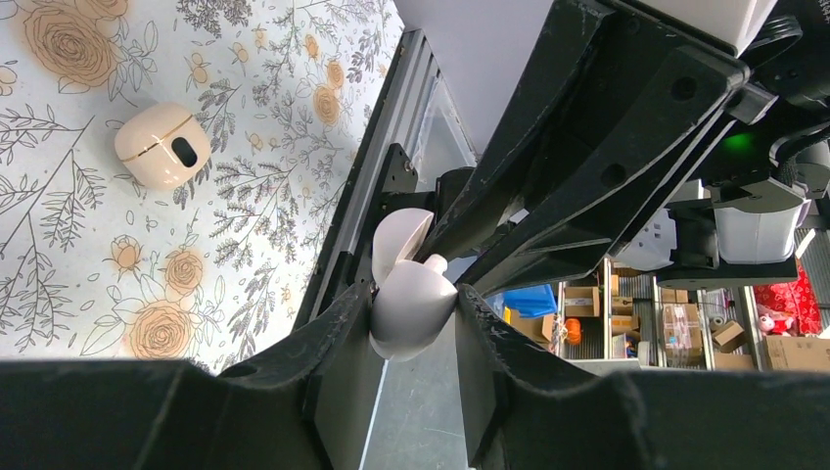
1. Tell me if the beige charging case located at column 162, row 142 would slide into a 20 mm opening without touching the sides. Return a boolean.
False
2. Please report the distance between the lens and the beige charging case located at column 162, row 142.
247 mm.
